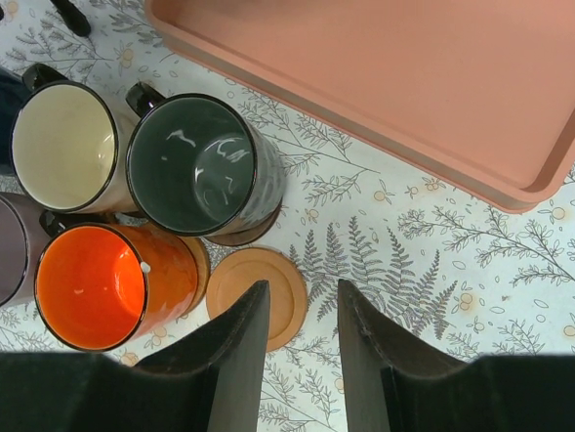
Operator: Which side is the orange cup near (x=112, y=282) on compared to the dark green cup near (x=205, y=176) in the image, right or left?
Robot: left
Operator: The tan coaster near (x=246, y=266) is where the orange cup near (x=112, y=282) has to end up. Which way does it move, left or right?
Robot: right
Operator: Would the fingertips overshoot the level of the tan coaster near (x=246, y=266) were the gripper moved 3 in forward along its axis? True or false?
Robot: false
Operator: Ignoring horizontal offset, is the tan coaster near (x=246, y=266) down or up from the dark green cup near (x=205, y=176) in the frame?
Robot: down
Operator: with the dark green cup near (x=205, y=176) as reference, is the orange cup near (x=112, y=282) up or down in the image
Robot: down
